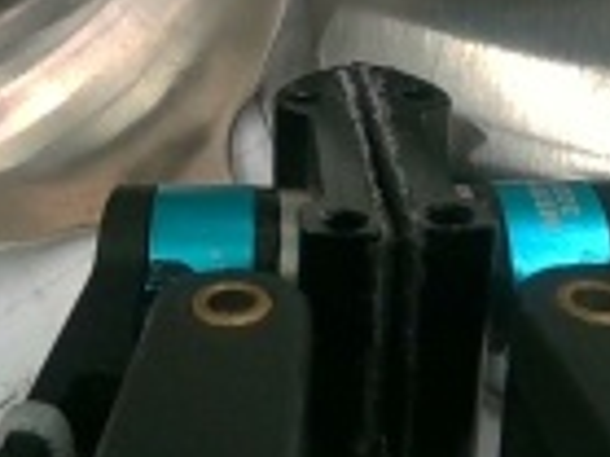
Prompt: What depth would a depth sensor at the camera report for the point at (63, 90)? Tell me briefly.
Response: Roughly 4.6 in.

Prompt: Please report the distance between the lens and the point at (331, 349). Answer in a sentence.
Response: Its depth is about 2.9 in.

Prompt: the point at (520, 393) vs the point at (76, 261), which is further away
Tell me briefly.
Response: Looks like the point at (76, 261).

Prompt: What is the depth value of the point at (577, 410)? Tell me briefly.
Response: 2.3 in from the camera.

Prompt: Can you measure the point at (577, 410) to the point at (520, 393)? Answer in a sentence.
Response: They're about 0.4 in apart.

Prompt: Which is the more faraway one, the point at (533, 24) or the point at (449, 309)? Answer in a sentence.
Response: The point at (533, 24) is the more distant one.

